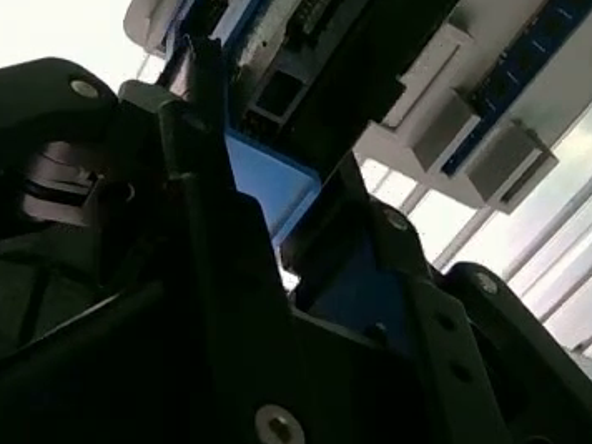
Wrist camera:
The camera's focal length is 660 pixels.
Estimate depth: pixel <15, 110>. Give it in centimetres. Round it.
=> 9 centimetres
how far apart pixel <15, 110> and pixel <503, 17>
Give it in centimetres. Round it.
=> 25 centimetres
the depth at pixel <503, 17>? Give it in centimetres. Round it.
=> 29 centimetres
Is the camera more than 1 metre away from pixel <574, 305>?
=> no
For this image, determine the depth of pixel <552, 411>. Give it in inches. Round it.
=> 4 inches
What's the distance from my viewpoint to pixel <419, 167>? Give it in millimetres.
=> 331 millimetres
